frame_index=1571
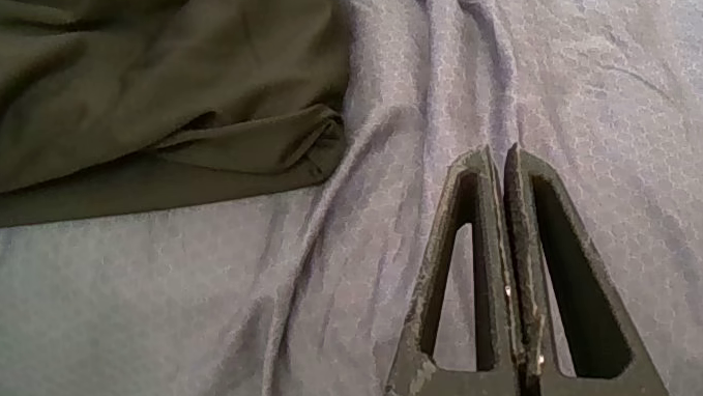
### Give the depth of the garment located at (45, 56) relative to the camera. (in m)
Approx. 0.328 m

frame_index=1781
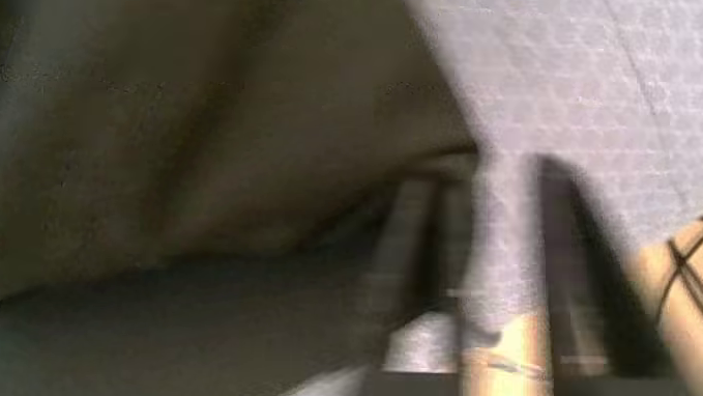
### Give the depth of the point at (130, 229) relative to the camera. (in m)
Approx. 0.170 m

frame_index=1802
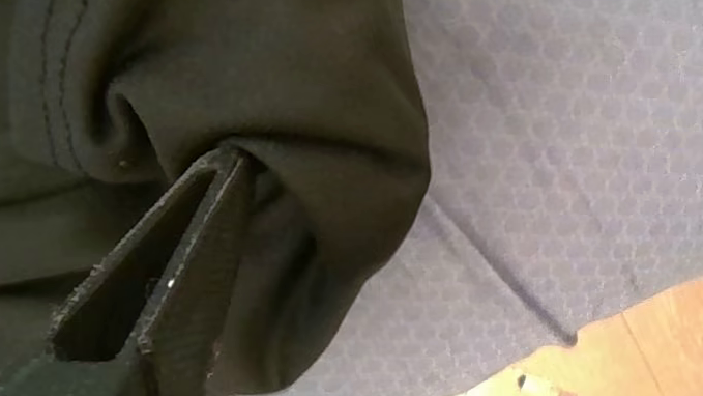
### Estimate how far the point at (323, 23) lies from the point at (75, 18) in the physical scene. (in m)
Approx. 0.053 m

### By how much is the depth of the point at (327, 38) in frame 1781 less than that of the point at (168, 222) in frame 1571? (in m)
0.167 m

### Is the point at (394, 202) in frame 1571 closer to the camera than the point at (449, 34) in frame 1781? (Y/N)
N

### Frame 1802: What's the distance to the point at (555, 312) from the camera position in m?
Approx. 0.222 m

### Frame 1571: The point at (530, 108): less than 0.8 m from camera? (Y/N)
Y

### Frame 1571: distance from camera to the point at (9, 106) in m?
Approx. 0.330 m

